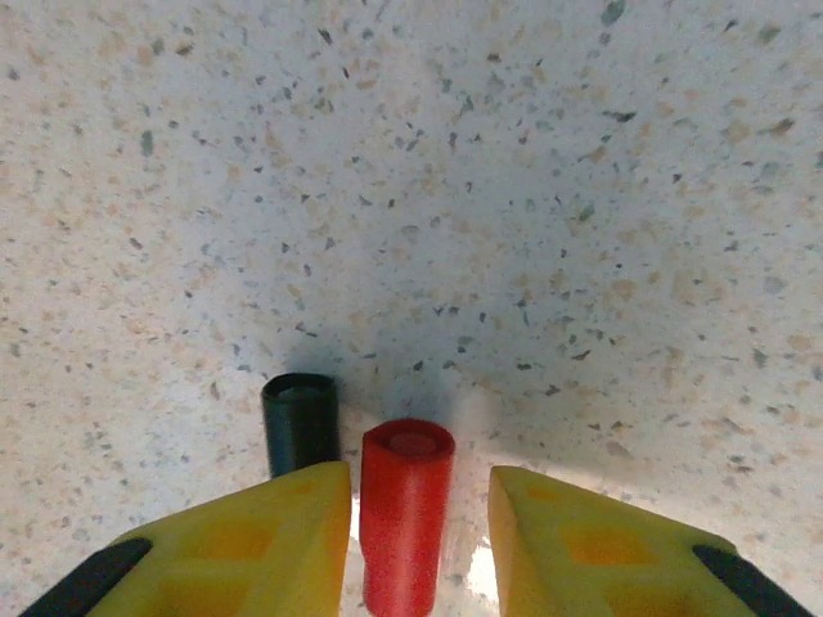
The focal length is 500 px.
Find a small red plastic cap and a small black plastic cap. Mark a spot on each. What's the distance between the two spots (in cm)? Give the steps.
Small red plastic cap: at (406, 516), depth ≈ 8.8 cm
Small black plastic cap: at (300, 420), depth ≈ 9.7 cm
Gap in the image plane ≈ 2.5 cm
Depth gap = 9.7 - 8.8 = 0.9 cm
Total distance = √(gap in the image plane² + depth gap²) = √(2.5² + 0.9²) = 2.7 cm
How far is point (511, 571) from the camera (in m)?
0.074
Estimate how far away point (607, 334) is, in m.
0.092
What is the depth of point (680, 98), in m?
0.082
